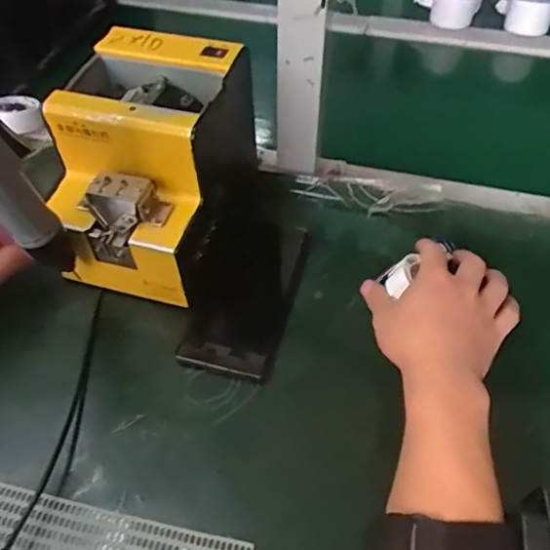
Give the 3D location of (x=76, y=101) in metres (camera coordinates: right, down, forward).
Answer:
(-0.154, -0.134, 0.421)

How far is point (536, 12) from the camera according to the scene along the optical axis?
736mm

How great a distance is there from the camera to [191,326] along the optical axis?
1.535 ft

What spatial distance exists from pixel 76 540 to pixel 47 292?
19.8cm

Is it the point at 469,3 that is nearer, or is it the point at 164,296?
the point at 164,296

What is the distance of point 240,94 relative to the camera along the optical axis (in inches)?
18.32

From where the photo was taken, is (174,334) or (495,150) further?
(495,150)

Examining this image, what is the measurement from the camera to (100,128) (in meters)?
0.42

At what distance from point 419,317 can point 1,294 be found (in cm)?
33.2

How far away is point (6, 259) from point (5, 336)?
0.210 feet

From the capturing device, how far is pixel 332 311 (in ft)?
1.54

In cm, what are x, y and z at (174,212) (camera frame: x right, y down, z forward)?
(-8.0, -5.0, 43.0)

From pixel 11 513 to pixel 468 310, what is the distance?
346 millimetres

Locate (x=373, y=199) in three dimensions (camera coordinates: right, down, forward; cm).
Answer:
(9.8, -7.5, 54.0)

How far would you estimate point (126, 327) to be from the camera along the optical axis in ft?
1.53

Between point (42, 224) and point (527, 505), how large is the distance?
1.187 feet

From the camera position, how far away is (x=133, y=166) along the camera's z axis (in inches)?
18.61

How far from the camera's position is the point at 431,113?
2.772 ft

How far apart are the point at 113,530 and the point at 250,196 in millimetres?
310

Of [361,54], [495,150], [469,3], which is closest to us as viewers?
[469,3]

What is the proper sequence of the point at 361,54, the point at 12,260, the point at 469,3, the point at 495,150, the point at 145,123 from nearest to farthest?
the point at 145,123, the point at 12,260, the point at 469,3, the point at 495,150, the point at 361,54

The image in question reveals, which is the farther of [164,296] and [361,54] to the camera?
[361,54]

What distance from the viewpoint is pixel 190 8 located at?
88.8 cm
